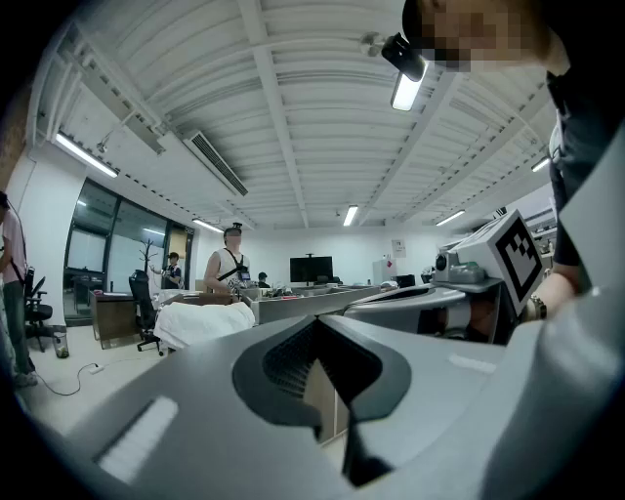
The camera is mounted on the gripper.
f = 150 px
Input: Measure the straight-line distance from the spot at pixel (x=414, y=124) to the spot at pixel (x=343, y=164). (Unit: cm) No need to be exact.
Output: 140 cm.
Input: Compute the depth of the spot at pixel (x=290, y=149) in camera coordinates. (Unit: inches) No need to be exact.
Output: 81 in.
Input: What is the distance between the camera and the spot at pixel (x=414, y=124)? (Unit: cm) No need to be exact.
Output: 168 cm.
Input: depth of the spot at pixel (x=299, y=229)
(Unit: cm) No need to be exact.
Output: 446 cm.
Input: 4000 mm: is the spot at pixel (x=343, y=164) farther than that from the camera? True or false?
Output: False.
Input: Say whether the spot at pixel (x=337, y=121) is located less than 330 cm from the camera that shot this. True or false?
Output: True.
